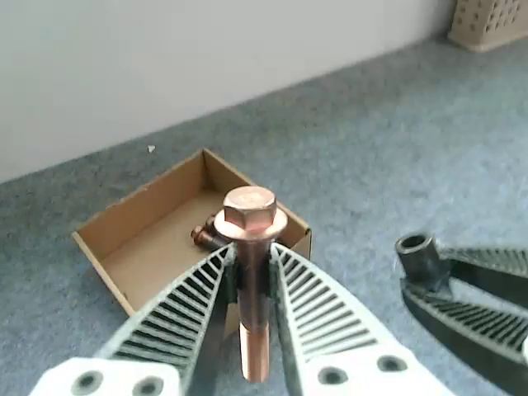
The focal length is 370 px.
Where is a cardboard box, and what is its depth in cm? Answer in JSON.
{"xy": [138, 245], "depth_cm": 37.4}
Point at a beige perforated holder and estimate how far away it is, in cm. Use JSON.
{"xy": [487, 25], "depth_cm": 56.4}
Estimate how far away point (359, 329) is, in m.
0.088
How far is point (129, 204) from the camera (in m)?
0.353
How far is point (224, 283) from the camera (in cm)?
11.5
